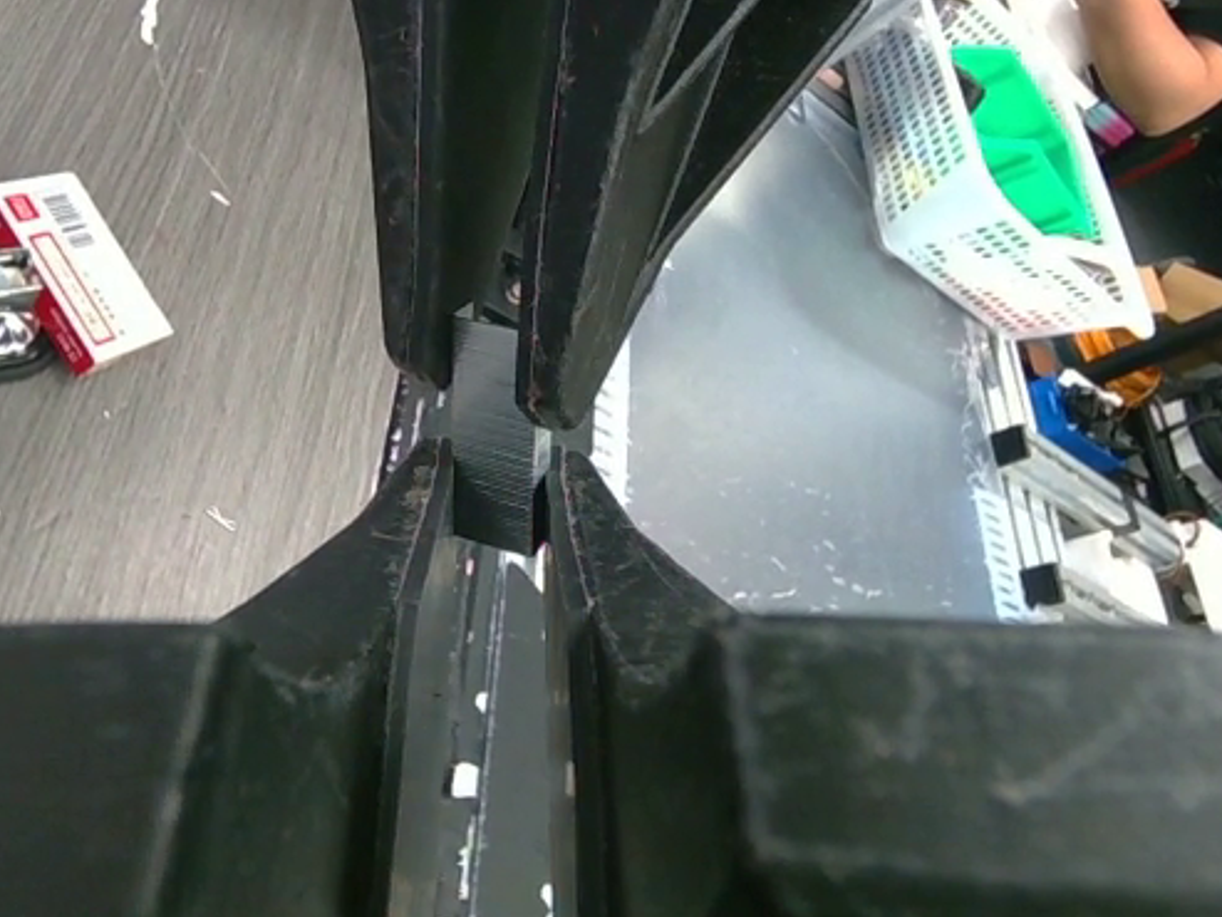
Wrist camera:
- real length of the red-and-white box at pixel (x=100, y=315)?
A. 100mm
B. 46mm
C. 68mm
D. 32mm
- C
